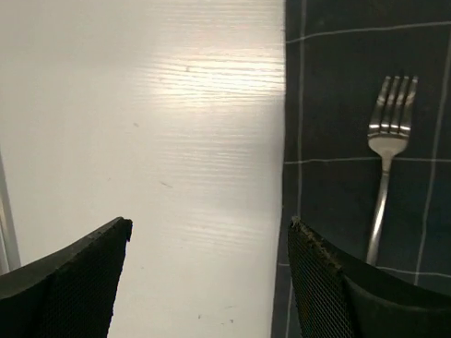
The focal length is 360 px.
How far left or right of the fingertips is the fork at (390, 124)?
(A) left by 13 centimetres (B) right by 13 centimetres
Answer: B
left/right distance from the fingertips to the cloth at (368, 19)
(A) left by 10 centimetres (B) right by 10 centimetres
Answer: B
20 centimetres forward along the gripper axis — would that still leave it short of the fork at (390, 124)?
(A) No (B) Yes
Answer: A
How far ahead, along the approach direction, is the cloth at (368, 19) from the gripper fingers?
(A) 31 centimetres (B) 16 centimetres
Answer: B
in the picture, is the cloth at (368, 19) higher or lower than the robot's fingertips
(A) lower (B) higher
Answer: B
